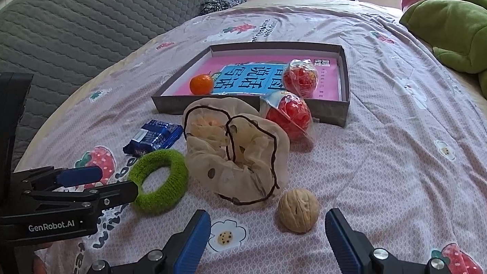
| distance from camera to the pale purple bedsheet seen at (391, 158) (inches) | 8.0 |
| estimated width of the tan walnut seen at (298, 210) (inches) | 1.3 |
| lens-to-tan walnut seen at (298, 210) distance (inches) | 5.9 |
